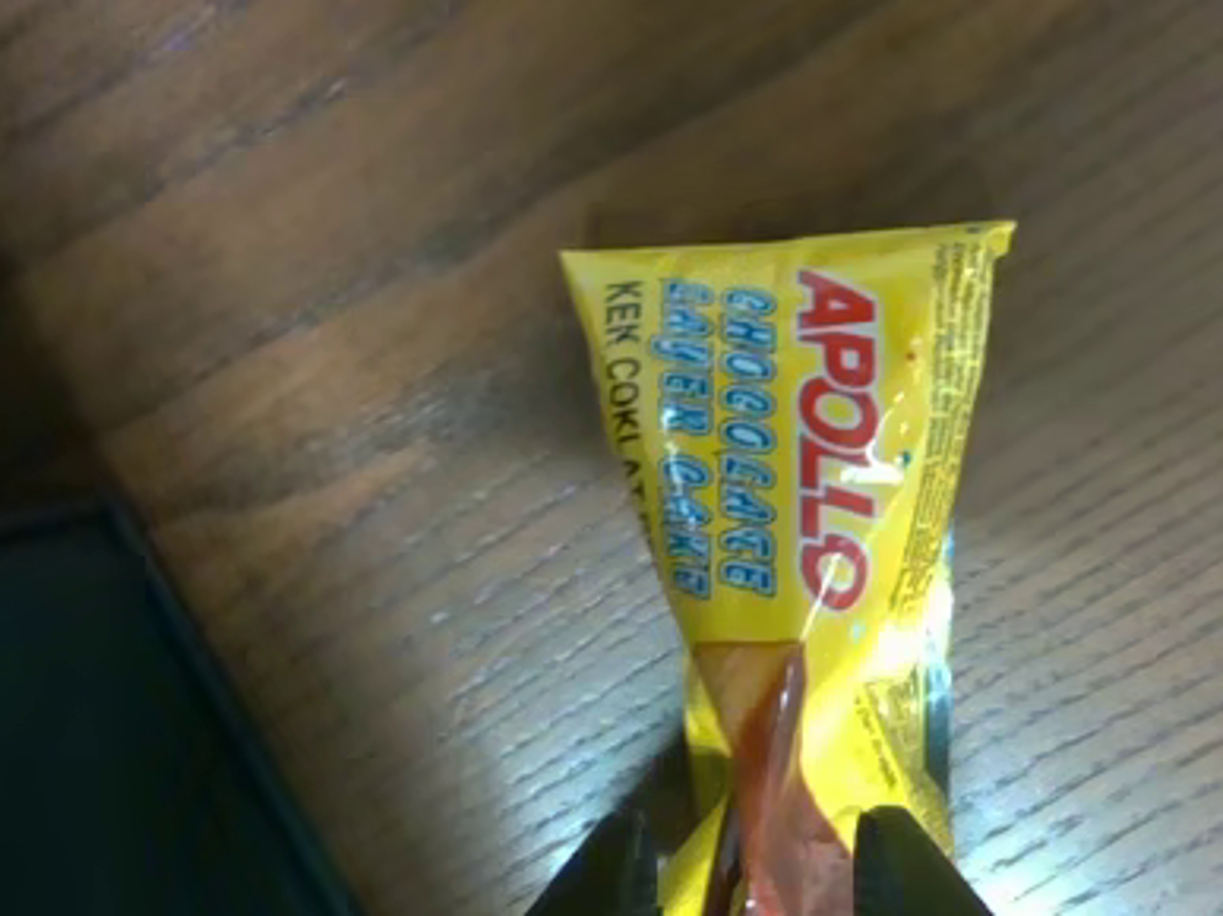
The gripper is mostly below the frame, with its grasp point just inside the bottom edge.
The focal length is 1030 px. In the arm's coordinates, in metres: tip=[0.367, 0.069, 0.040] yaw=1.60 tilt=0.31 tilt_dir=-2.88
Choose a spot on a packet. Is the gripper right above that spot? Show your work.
Packet: pixel (785, 349)
Going straight down, the gripper lands at: (751, 824)
Error right in the image ≈ 0.002 m
Error up in the image ≈ 0.050 m
Image right, in the arm's axes = (cos(yaw), sin(yaw)) = (cos(1.60), sin(1.60)) = (-0.029, 1.000)
Image up, in the arm's axes = (-sin(yaw), cos(yaw)) = (-1.000, -0.029)
Move = error right * image right + error up * image up = 0.002 * (-0.029, 1.000) + 0.050 * (-1.000, -0.029) = (-0.050, 0.001) m
Target = tip + move = (0.367, 0.069) + (-0.050, 0.001) = (0.317, 0.070) m
Length of the move = sqrt((-0.050)^2 + 0.001^2) = 0.050 m
Lined up (within 0.02 m)? 0.050 >= 0.02, so no
